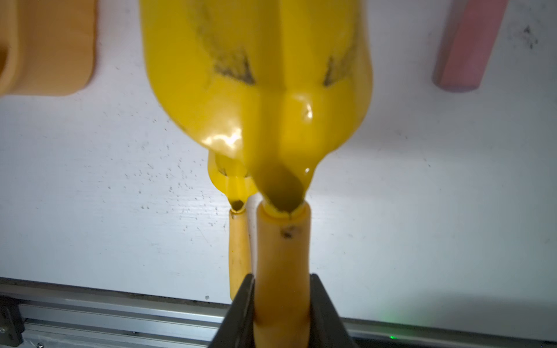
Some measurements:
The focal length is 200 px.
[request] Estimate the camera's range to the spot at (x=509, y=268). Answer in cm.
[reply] Maybe 20.0 cm.
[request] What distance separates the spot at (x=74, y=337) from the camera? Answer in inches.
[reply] Maybe 10.6 in.
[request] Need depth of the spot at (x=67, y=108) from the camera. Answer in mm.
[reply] The camera is 200 mm from the spot at (x=67, y=108).
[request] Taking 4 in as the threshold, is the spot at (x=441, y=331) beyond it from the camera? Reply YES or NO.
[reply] YES
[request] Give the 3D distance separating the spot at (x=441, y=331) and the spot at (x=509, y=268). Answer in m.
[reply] That's roughly 0.095 m.
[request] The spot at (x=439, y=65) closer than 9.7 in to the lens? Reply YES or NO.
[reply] YES
